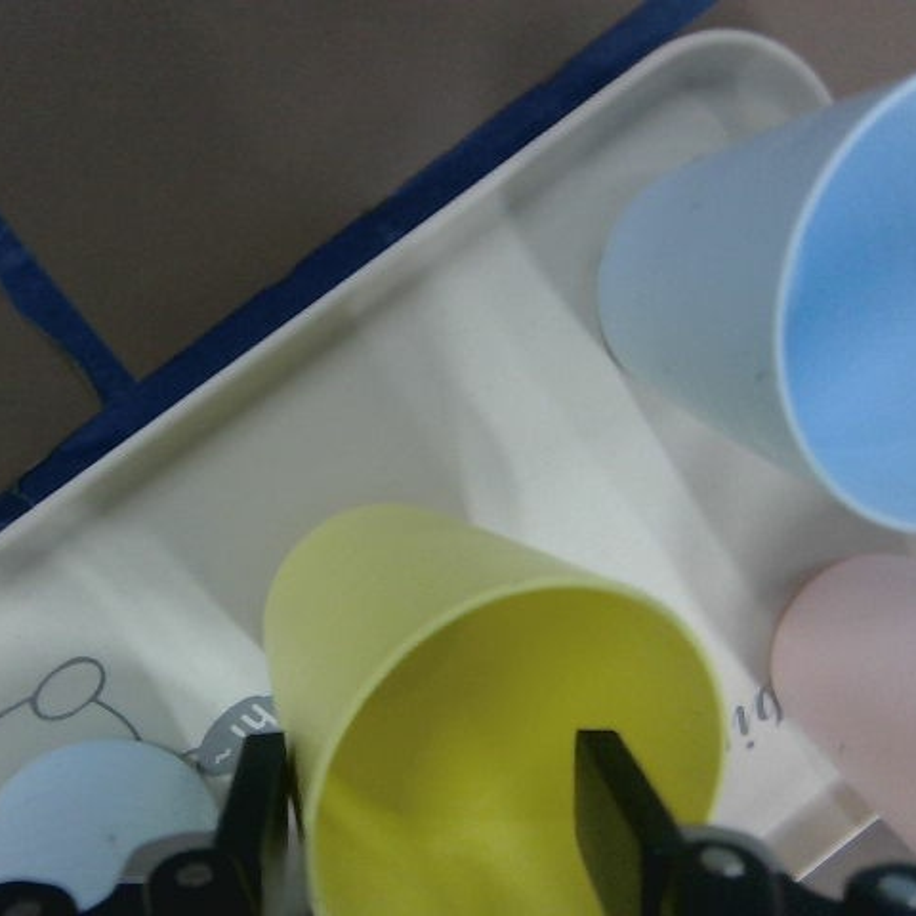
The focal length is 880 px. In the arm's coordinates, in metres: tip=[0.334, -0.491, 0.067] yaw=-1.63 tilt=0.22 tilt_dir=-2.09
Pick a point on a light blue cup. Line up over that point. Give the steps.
Light blue cup: at (783, 277)
Where the gripper would land: (385, 685)
Offset right in the picture ≈ 0.049 m
Offset up in the picture ≈ 0.088 m
Picture right, in the arm's axes = (cos(yaw), sin(yaw)) = (cos(-1.63), sin(-1.63)) = (-0.059, -0.998)
Picture up, in the arm's axes = (-sin(yaw), cos(yaw)) = (0.998, -0.059)
Move = offset right × picture right + offset up × picture up = 0.049 × (-0.059, -0.998) + 0.088 × (0.998, -0.059) = (0.085, -0.054) m
New position = tip + move = (0.334, -0.491) + (0.085, -0.054) = (0.419, -0.545) m
Distance to move = √(0.085² + (-0.054)²) = 0.101 m
Lined up to begin with (within 0.02 m)? 0.101 ≥ 0.02, so no
